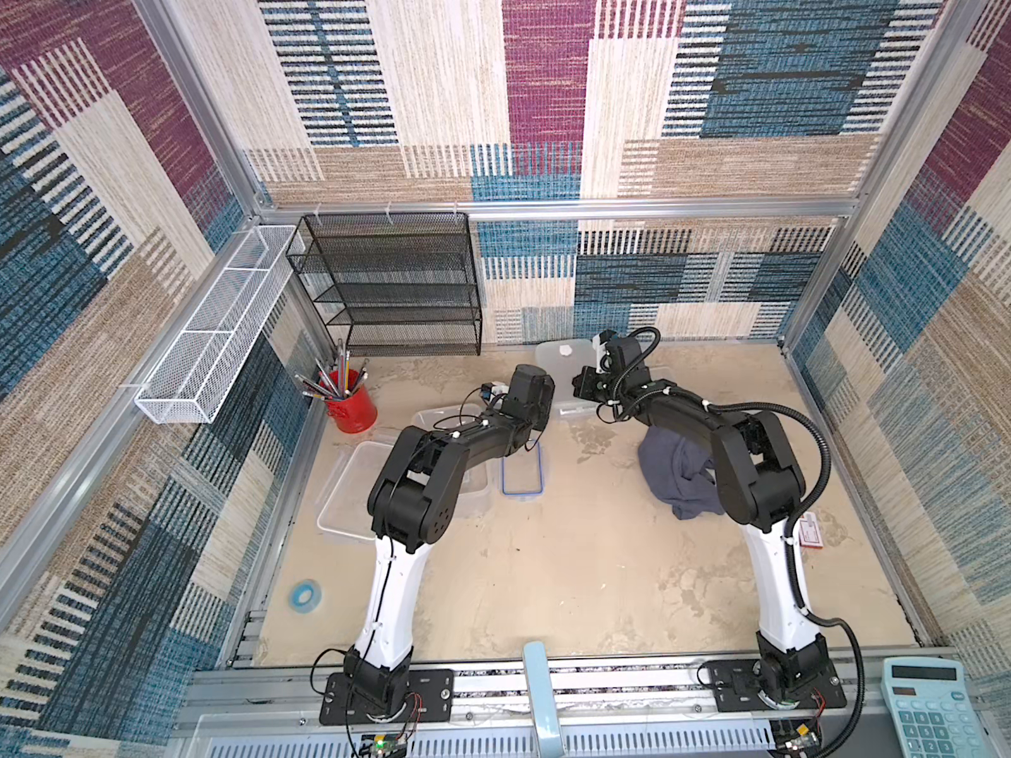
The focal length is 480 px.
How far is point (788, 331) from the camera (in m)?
1.223
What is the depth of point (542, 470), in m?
1.000
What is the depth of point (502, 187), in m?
0.939
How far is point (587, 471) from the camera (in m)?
1.007
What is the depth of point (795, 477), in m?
0.610
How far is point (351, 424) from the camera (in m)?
1.070
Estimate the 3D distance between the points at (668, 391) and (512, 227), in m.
0.502
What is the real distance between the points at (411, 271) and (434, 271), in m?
0.052
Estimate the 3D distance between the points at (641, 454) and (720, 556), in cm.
24.3
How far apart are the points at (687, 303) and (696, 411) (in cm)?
57.0
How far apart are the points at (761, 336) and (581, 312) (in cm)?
48.8
